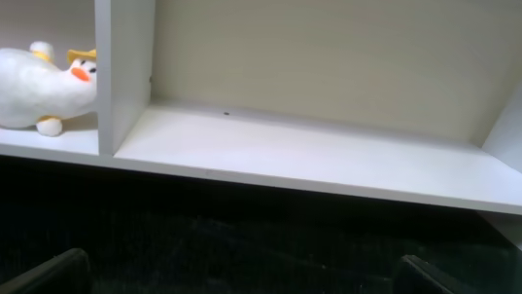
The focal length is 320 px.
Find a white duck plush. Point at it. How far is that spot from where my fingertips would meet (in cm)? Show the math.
Where the fingertips would meet: at (243, 257), depth ≈ 9.9 cm
White duck plush: at (33, 93), depth ≈ 29.3 cm
Ahead = object depth - fingertip depth = 29.3 - 9.9 = 19.4 cm
Right of the fingertips ≈ -19.4 cm
Down from the fingertips ≈ -9.2 cm
Distance = sqrt(ahead^2 + right^2 + down^2) = sqrt(19.4^2 + (-19.4)^2 + (-9.2)^2) = 28.9 cm
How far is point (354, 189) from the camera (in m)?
0.34
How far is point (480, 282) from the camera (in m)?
0.37
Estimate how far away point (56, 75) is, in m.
0.30
